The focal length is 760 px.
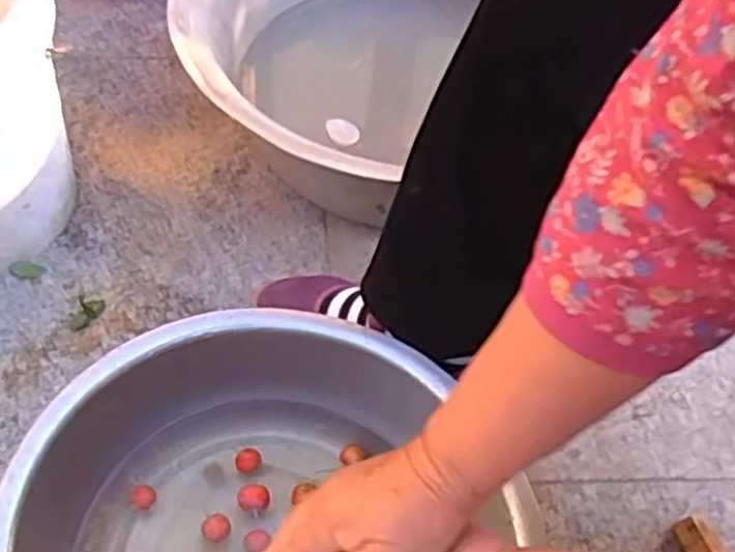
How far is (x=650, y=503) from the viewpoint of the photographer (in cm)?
70.0

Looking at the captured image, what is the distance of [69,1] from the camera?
43.34 inches

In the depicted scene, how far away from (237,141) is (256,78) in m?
0.127

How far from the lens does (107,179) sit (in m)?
0.881

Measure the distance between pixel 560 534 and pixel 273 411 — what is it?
0.274 meters

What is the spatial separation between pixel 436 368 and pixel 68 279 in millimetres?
414

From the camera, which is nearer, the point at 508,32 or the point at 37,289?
the point at 508,32

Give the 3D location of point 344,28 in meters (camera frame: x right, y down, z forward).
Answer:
(-0.036, -0.322, 1.058)

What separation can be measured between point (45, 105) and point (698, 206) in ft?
1.879

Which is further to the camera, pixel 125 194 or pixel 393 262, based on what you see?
pixel 125 194

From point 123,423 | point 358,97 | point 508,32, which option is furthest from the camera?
point 358,97

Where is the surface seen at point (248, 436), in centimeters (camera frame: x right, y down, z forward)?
(-10.7, 14.5, 66.9)

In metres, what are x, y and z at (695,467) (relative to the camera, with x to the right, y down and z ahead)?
(0.300, 0.180, 0.730)

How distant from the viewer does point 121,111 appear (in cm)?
96.6

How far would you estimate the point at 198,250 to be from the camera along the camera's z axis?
32.68 inches

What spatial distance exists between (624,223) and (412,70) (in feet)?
2.623

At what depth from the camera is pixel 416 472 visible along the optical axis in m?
0.414

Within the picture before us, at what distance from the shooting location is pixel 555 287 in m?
0.375

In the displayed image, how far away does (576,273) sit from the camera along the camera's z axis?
14.45 inches

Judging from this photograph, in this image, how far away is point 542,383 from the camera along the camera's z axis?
385mm

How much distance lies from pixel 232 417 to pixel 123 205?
12.96 inches

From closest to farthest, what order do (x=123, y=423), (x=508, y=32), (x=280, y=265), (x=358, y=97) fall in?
(x=508, y=32), (x=123, y=423), (x=280, y=265), (x=358, y=97)

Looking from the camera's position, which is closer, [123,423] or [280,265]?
[123,423]
